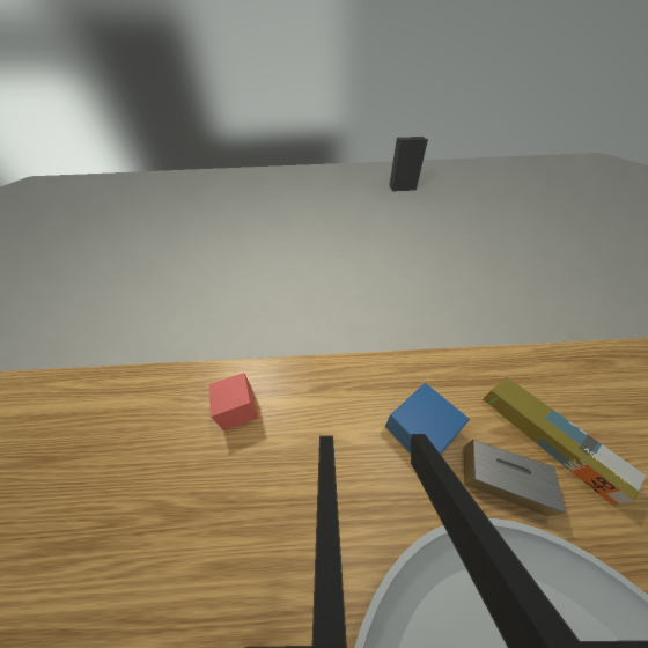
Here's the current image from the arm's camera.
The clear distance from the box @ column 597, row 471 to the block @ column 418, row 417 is 1.9 inches.
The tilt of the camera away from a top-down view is 44 deg.
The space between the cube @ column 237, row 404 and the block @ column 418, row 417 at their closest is 5.1 inches.
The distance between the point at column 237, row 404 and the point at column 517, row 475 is 9.5 inches.
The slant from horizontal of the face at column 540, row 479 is 0 deg.
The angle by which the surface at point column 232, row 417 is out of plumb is 0 deg.
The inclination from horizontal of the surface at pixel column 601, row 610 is 34 deg.
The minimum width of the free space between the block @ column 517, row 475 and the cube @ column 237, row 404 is 7.8 inches.
